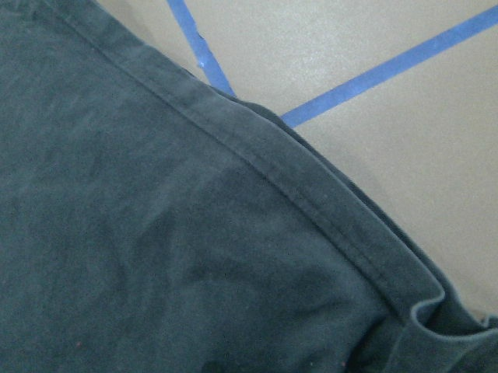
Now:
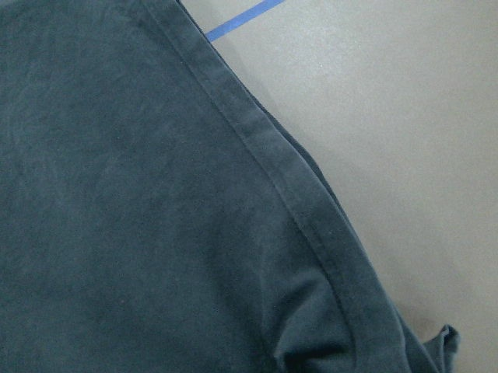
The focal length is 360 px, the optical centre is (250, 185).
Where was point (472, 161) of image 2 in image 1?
out of view
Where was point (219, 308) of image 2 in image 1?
out of view
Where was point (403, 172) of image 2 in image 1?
out of view
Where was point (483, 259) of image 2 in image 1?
out of view
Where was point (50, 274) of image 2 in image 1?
out of view
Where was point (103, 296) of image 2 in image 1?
out of view
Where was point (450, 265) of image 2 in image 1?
out of view
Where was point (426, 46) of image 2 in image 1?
out of view
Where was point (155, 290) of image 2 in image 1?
out of view
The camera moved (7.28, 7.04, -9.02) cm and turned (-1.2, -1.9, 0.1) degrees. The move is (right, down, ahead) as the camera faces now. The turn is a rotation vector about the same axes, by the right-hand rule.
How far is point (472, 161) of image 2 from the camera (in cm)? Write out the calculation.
Match in image 1: out of view, so can't triangulate
Depth ≈ 20.6 cm
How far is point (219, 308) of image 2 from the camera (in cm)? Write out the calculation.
Match in image 1: out of view, so can't triangulate
Depth ≈ 20.9 cm
